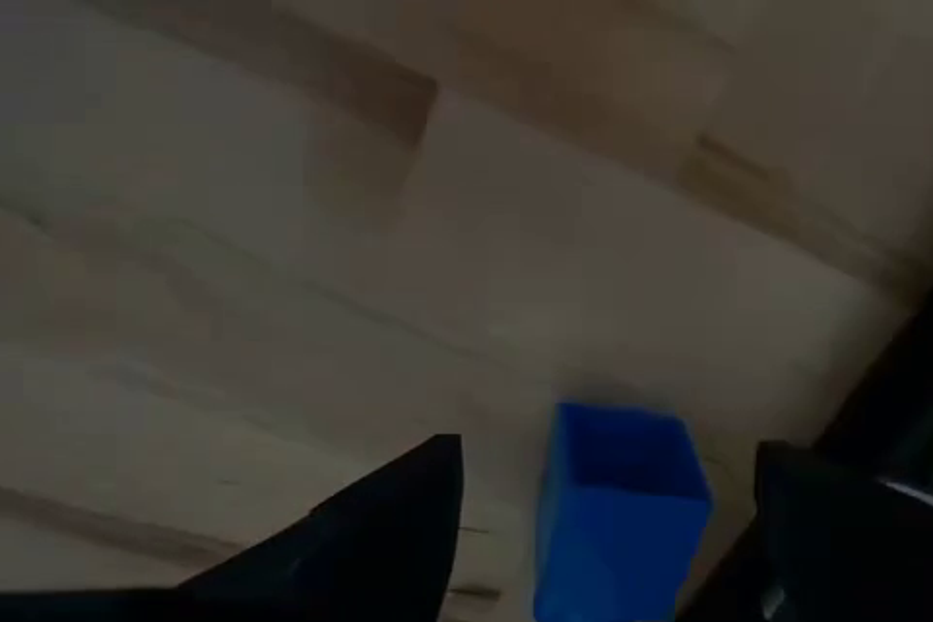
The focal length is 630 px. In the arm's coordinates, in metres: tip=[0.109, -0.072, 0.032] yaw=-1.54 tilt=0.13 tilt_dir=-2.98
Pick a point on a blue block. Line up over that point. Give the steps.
Blue block: at (613, 512)
Where the gripper would land: (599, 339)
Offset right in the image ≈ 0.002 m
Offset up in the image ≈ -0.026 m
Image right, in the arm's axes = (cos(yaw), sin(yaw)) = (cos(-1.54), sin(-1.54)) = (0.031, -1.000)
Image up, in the arm's axes = (-sin(yaw), cos(yaw)) = (1.000, 0.031)
Move = offset right × image right + offset up × image up = 0.002 × (0.031, -1.000) + (-0.026) × (1.000, 0.031) = (-0.026, -0.003) m
Goal = tip + move = (0.109, -0.072) + (-0.026, -0.003) = (0.083, -0.075) m
Length of the move = √((-0.026)² + (-0.003)²) = 0.026 m
Lined up before the move (within 0.02 m)? 0.026 ≥ 0.02, so no
